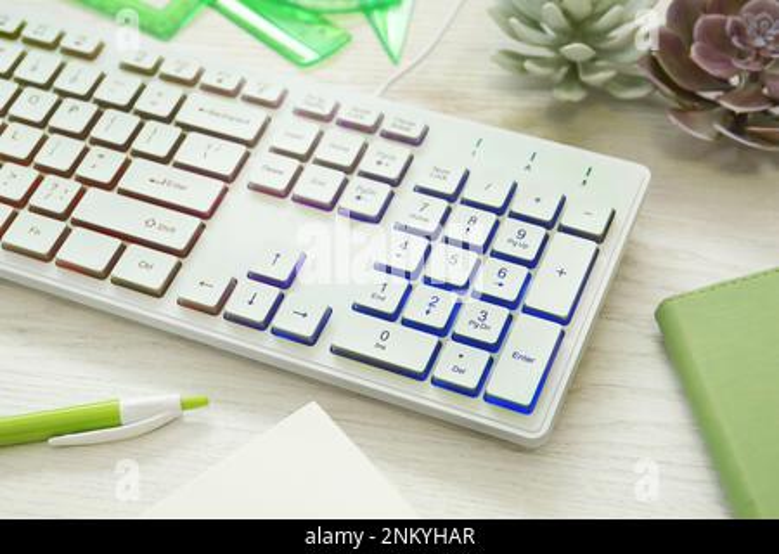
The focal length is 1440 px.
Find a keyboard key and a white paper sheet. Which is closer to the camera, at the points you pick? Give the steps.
Keyboard key: at (137, 222), depth ≈ 50.9 cm
White paper sheet: at (289, 476), depth ≈ 45.7 cm
Compare the depths: 45.7 < 50.9
Answer: white paper sheet
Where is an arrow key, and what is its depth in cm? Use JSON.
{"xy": [302, 319], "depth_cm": 48.2}
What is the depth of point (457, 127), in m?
0.53
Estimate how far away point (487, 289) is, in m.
0.48
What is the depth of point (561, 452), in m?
0.47
